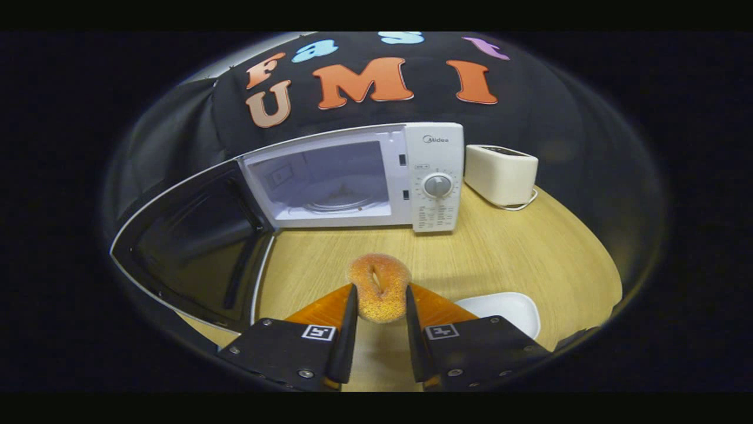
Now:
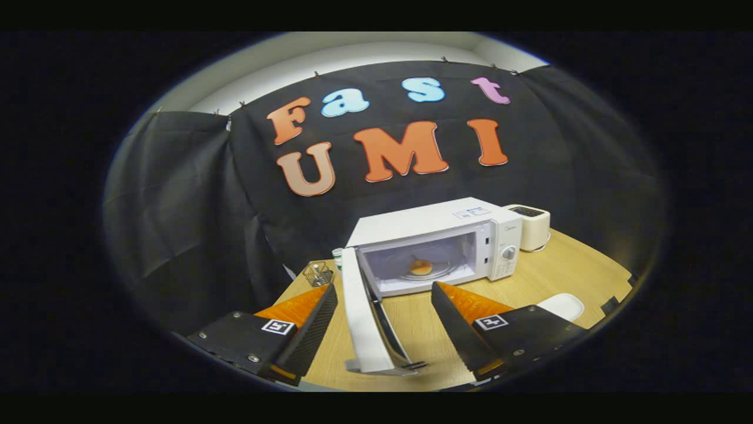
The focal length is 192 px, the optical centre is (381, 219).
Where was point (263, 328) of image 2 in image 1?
on the gripper
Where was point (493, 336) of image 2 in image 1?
on the gripper
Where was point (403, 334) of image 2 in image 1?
[274, 275]
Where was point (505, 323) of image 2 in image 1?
on the gripper
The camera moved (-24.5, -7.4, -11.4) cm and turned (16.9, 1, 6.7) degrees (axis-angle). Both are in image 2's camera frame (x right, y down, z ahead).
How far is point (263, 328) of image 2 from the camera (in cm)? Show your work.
Match in image 1: it moves with the camera, so can't triangulate
Estimated depth ≈ 6.2 cm
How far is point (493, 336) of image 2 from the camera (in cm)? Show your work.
Match in image 1: it moves with the camera, so can't triangulate
Estimated depth ≈ 5.8 cm
